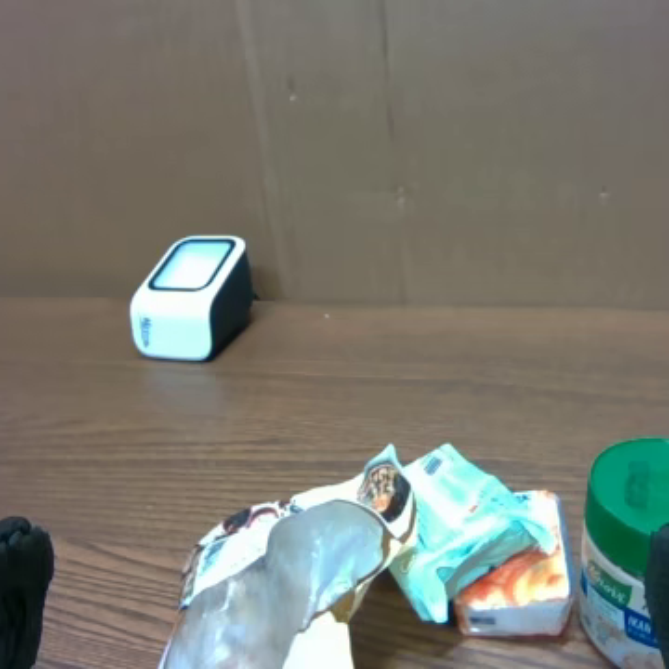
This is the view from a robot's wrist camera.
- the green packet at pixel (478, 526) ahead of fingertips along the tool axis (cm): 14.3
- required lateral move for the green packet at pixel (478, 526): right
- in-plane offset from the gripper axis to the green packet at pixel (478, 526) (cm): 5.4 to the right / 12.5 down
